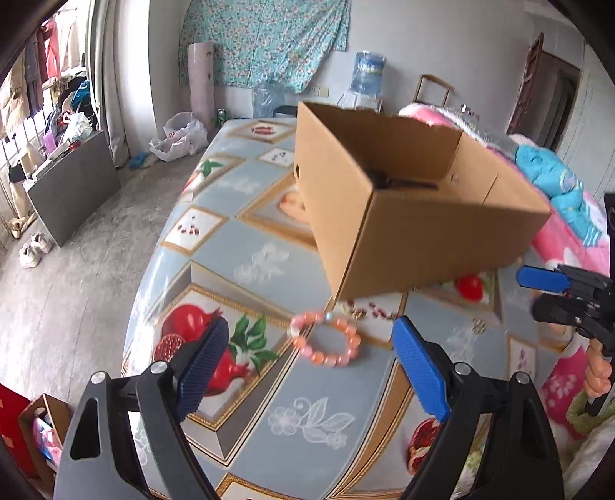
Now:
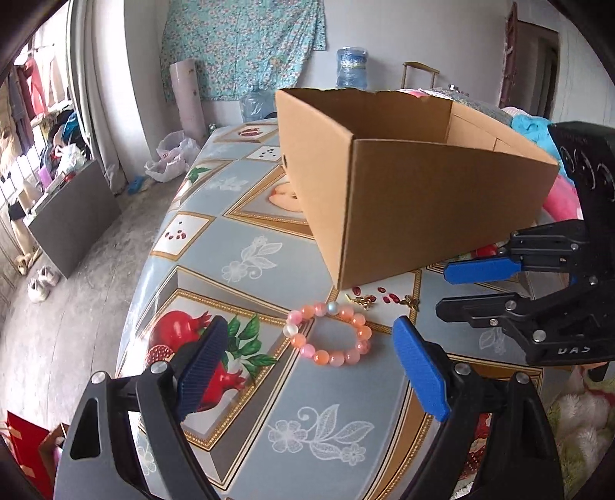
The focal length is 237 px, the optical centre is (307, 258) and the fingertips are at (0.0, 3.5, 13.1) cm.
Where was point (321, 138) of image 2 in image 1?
[338, 167]
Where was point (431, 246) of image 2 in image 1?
[422, 273]
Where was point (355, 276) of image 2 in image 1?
[351, 292]
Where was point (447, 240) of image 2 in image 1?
[437, 269]
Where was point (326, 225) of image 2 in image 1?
[332, 244]
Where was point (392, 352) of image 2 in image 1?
[376, 358]
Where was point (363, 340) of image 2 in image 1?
[353, 347]
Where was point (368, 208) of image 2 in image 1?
[373, 245]
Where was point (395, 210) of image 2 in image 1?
[395, 247]
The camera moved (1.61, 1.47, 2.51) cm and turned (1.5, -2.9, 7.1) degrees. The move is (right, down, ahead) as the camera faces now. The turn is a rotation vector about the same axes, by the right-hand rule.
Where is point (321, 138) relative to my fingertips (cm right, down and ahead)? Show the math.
In image 1: (338, 167)
Lens distortion: too large to triangulate
Estimated depth ≈ 12.5 cm
Right of the camera ≈ 0.8 cm
Down from the camera ≈ -7.0 cm
From the fingertips = (right, down, depth) - fingertips = (0.8, -7.0, 12.5) - (0.0, 3.5, 13.1) = (0.8, -10.5, -0.6) cm
Would closing now pinch that exact spot? no
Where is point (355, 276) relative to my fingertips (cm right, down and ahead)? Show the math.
In image 1: (351, 292)
Lens distortion: small
With the camera's turn undone = (351, 292) rotated by (-1.5, 2.9, -7.1) degrees = (368, 292)
Parallax in y = 292 - 276 = 16 px
Pixels from centre = 292 - 258 = 34 px
Depth = (focal length · move down - pixels from centre · move ahead) / parallax = (237 · 1.47 - 34 · 2.51) / 16 = (348.39 - 85.34) / 16 = 263.05 / 16 = 16.4 cm
Right of the camera = (x - centre x) · depth / focal length = (355 - 307) · 16.4 / 237 = 3.3 cm
Down from the camera = (y - centre y) · depth / focal length = (276 - 258) · 16.4 / 237 = 1.2 cm
From the fingertips = (right, down, depth) - fingertips = (3.3, 1.2, 16.4) - (0.0, 3.5, 13.1) = (3.3, -2.3, 3.3) cm
Would closing now pinch that exact spot? no
